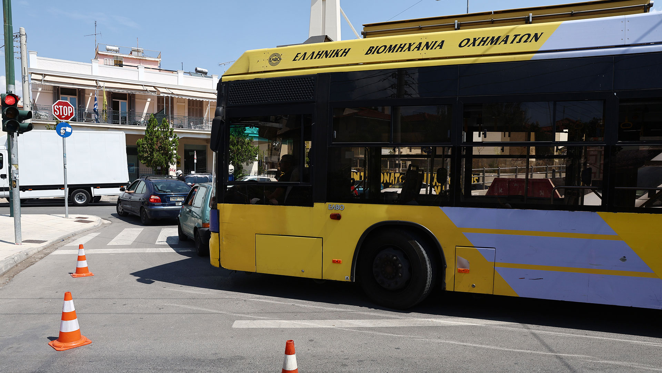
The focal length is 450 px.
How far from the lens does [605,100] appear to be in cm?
458

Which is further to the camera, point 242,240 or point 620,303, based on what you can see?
point 242,240

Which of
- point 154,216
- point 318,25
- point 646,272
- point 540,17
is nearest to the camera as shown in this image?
point 646,272

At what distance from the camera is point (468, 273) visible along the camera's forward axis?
5.02 metres

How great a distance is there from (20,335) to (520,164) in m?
5.46

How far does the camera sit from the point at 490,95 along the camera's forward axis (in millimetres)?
4969

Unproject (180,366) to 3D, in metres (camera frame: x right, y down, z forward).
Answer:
(-1.26, 1.51, 3.79)

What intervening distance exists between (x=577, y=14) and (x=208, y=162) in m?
38.9

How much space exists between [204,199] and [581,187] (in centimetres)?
665

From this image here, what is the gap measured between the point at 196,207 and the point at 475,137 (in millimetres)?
6300

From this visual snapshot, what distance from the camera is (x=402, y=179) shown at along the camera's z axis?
17.2ft

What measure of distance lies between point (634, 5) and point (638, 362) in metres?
3.79

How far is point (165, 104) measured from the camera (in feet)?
126

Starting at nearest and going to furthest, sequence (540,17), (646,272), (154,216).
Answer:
(646,272) → (540,17) → (154,216)

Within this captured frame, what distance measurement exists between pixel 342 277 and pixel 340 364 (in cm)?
174

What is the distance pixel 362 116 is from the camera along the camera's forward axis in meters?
5.43

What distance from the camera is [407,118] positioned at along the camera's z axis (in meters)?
5.22

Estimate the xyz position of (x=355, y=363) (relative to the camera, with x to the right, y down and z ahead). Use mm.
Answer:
(209, 1519, 3881)

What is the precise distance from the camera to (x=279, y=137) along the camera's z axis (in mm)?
5863

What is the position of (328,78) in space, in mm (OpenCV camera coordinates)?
(-37, -1351, 5660)

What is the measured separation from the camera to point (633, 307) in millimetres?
5445

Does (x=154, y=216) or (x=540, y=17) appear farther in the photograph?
(x=154, y=216)
